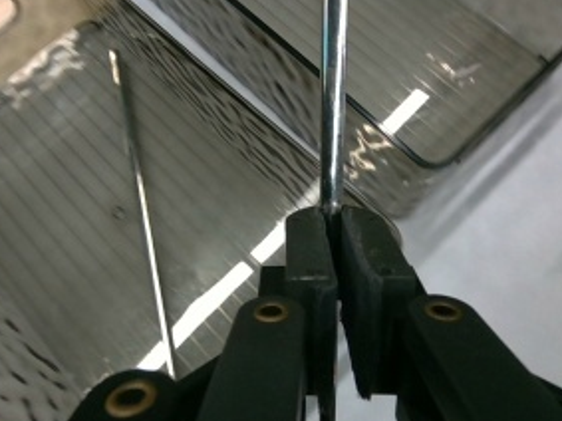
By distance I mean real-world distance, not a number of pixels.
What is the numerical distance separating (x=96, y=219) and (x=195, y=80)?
0.101 metres

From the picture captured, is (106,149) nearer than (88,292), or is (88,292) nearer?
(88,292)

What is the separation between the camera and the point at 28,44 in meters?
0.284

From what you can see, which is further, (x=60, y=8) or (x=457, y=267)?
(x=60, y=8)

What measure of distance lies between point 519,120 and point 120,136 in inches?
9.66

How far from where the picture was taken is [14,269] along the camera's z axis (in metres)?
0.245

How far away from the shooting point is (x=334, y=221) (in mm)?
95

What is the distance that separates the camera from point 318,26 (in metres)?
0.287

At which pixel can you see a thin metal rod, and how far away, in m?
(332,94), 0.092 m

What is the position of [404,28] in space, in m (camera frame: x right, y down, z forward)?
(0.082, -0.120, 0.283)

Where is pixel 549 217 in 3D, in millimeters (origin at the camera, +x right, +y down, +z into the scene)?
(152, 4, 237)

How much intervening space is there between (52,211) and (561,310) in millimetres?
288

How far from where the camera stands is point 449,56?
27.3 centimetres

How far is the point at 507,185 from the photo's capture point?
0.804 ft

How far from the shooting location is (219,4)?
0.216 metres

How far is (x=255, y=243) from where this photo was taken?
0.241 metres

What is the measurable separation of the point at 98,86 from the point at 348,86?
16.1cm

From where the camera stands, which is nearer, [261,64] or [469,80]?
[261,64]
